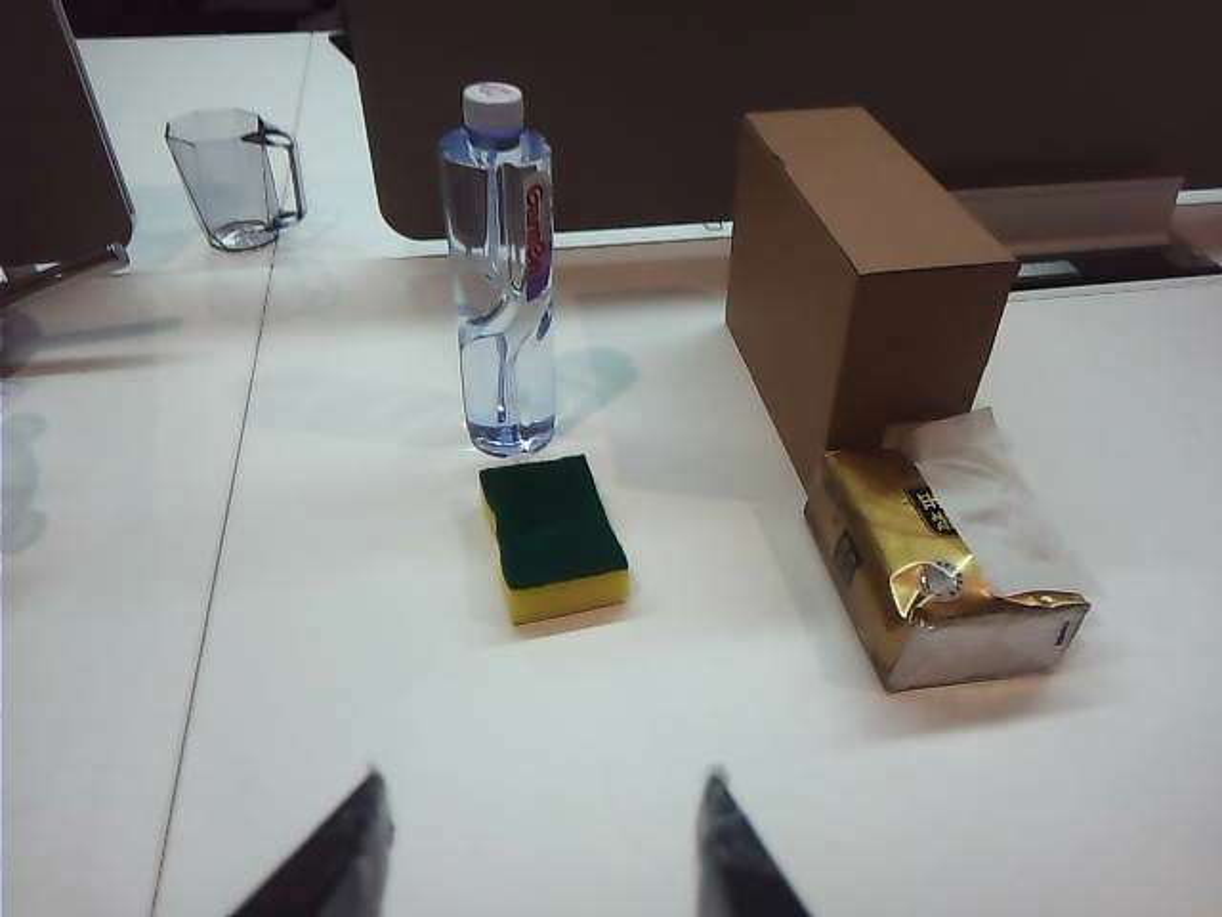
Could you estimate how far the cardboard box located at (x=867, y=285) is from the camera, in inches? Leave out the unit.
18.1
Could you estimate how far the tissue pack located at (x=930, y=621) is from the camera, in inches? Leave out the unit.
17.0
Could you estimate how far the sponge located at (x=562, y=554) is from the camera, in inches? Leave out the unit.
19.4
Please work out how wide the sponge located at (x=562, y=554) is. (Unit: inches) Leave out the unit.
2.6
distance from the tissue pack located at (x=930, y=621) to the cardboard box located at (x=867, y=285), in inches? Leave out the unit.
7.0
